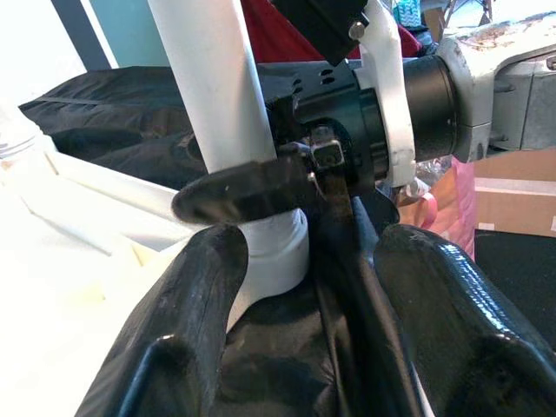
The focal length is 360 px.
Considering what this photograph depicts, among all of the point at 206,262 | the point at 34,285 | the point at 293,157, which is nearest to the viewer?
the point at 206,262

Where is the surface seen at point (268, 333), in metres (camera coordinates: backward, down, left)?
(-0.184, 0.066, 0.006)

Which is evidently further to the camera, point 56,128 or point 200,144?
point 56,128

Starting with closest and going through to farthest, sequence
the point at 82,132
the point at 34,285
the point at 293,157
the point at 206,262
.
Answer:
the point at 206,262
the point at 293,157
the point at 34,285
the point at 82,132

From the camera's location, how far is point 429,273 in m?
0.07

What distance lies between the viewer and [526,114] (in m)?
0.14

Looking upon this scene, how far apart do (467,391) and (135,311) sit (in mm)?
62

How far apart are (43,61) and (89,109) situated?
31.6 centimetres

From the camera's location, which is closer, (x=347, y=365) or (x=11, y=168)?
(x=347, y=365)

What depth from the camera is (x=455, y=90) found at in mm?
147

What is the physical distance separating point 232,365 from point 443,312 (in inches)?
5.33

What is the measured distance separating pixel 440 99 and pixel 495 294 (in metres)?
0.11

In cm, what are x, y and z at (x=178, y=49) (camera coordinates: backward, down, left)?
(-14.4, -6.6, 4.2)

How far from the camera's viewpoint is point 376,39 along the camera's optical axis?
0.13m

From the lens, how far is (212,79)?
0.15 meters

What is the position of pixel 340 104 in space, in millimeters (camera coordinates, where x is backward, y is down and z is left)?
(-145, -43, -25)

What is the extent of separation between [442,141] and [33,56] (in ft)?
2.38

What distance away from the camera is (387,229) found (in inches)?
3.86

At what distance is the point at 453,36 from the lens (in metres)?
0.15

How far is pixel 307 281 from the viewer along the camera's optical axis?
20.2 cm

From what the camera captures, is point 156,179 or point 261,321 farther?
point 156,179

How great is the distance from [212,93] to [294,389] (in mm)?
137

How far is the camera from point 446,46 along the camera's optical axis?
5.88 inches
